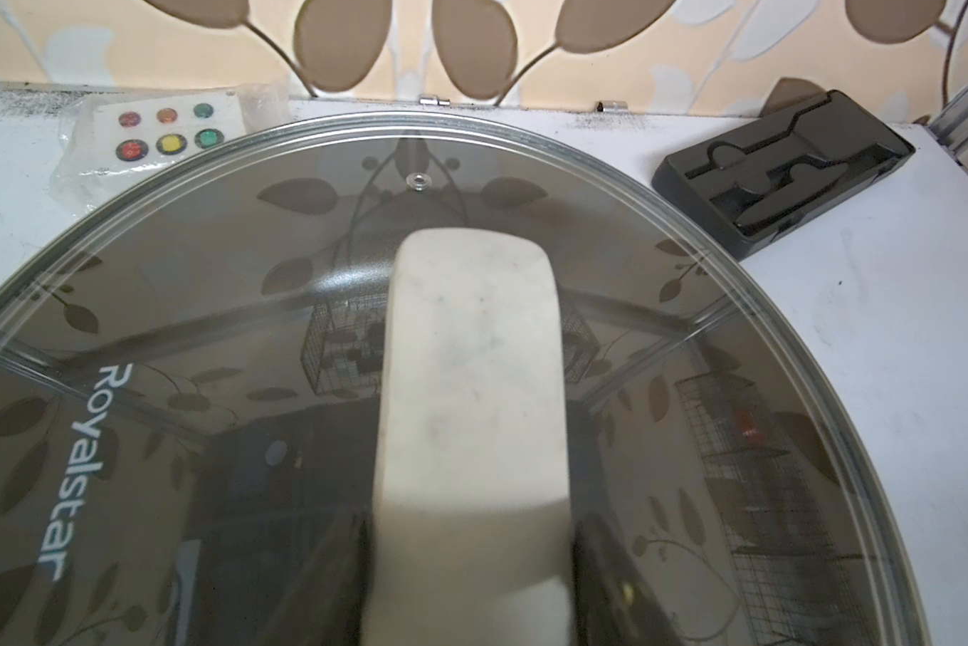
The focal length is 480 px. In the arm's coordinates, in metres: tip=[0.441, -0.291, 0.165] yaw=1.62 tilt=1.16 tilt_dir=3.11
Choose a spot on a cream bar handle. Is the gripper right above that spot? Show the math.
Cream bar handle: pixel (472, 360)
Where the gripper would land: (473, 536)
Offset right in the picture ≈ -0.003 m
Offset up in the picture ≈ 0.028 m
Picture right, in the arm's axes = (cos(yaw), sin(yaw)) = (cos(1.62), sin(1.62)) = (-0.049, 0.999)
Picture up, in the arm's axes = (-sin(yaw), cos(yaw)) = (-0.999, -0.049)
Move = offset right · picture right + offset up · picture up = -0.003 · (-0.049, 0.999) + 0.028 · (-0.999, -0.049) = (-0.028, -0.004) m
Target = tip + move = (0.441, -0.291) + (-0.028, -0.004) = (0.413, -0.295) m
Distance to move = √((-0.028)² + (-0.004)²) = 0.028 m
Lined up (within 0.02 m)? 0.028 ≥ 0.02, so no
